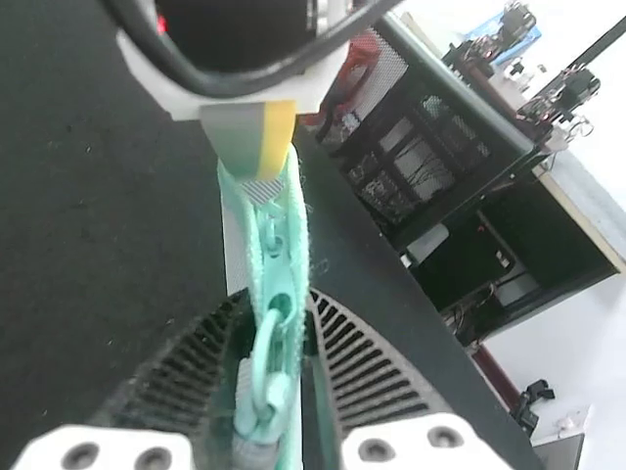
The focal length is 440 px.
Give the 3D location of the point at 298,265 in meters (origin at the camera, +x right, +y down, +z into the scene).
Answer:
(-0.003, 0.009, 0.115)

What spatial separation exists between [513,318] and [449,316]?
0.236 m

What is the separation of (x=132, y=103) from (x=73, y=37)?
9.6 cm

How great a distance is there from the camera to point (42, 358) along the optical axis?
0.272m

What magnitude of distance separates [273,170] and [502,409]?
486mm

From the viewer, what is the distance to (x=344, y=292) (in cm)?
46.1

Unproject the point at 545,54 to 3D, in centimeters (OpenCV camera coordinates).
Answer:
(87.0, -64.6, 163.4)

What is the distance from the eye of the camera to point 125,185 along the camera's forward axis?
38.1cm

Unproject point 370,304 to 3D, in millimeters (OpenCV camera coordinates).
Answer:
(66, 79, 473)

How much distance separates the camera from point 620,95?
147.2cm

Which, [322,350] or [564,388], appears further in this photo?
[564,388]

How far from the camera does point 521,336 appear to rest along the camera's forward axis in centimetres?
174.0

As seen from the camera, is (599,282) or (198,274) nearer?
(198,274)

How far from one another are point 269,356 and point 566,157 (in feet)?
5.702

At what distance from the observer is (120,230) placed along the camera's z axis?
35.3cm

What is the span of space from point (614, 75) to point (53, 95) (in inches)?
66.58

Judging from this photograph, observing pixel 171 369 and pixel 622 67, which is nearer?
pixel 171 369

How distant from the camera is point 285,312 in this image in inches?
4.44

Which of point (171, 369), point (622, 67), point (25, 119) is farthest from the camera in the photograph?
point (622, 67)

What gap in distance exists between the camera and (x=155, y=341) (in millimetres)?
317

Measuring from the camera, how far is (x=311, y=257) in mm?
463

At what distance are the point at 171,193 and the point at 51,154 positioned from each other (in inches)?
3.87

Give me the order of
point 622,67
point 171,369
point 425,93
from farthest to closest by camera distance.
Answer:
point 622,67, point 425,93, point 171,369
